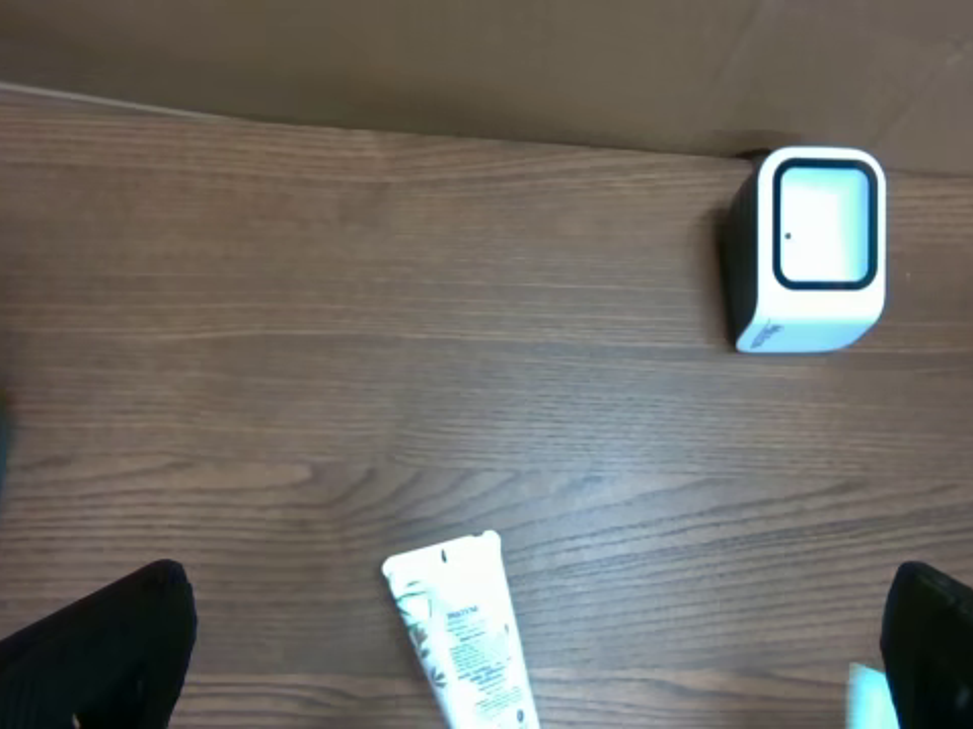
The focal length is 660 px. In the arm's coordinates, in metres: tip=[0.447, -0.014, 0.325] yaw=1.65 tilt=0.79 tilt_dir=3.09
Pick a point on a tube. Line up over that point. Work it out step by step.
Tube: pixel (446, 578)
Where the gripper would land: (460, 591)
Error right in the picture ≈ -0.008 m
Error up in the picture ≈ 0.008 m
Picture right, in the arm's axes = (cos(yaw), sin(yaw)) = (cos(1.65), sin(1.65)) = (-0.079, 0.997)
Picture up, in the arm's axes = (-sin(yaw), cos(yaw)) = (-0.997, -0.079)
Move = error right * picture right + error up * picture up = -0.008 * (-0.079, 0.997) + 0.008 * (-0.997, -0.079) = (-0.007, -0.009) m
Target = tip + move = (0.447, -0.014) + (-0.007, -0.009) = (0.440, -0.023) m
Distance to move = sqrt((-0.007)^2 + (-0.009)^2) = 0.011 m
Lined up before moving (within 0.02 m)? 0.011 < 0.02, so yes
